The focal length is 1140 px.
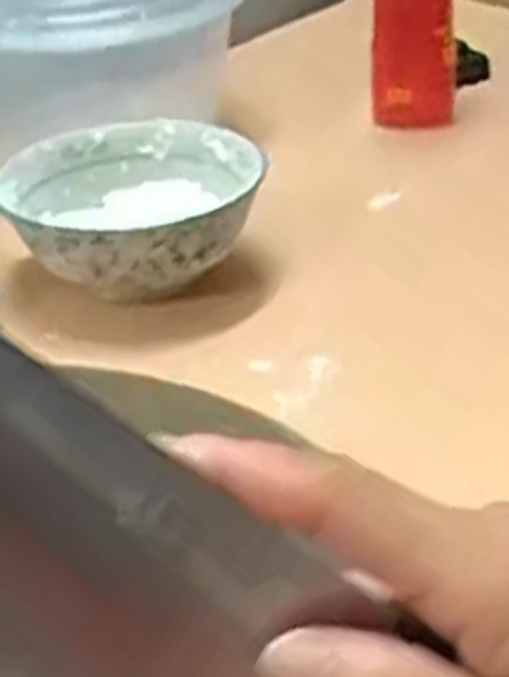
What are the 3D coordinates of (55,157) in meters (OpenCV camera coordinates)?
(-0.117, -0.107, 0.689)

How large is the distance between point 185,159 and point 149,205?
3.6 centimetres

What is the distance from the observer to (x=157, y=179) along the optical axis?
698 millimetres

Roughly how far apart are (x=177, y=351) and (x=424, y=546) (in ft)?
1.434

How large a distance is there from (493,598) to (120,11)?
60.6cm

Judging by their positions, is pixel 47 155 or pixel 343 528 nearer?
pixel 343 528

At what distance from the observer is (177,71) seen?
0.788 m

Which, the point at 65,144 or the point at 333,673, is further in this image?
the point at 65,144

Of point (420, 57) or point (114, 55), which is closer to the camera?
point (114, 55)

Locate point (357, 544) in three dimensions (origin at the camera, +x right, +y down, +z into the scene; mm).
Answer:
(20, 39, 213)

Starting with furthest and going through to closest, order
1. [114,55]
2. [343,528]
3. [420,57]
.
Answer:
[420,57], [114,55], [343,528]

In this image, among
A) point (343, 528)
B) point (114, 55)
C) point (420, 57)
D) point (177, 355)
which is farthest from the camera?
point (420, 57)

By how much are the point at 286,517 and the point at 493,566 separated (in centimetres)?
4.0

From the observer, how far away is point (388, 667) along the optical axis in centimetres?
21.2

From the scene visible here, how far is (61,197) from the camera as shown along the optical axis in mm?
691

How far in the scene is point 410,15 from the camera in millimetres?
809

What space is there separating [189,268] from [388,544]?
41.1cm

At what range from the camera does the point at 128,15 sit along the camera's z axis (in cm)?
73.9

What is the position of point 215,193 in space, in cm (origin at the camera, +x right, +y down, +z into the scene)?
(-2.2, -8.5, 67.7)

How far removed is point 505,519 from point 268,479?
0.045 m

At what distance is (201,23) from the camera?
76.6cm

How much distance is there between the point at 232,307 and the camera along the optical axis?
25.24 inches

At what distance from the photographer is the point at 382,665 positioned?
0.697 feet
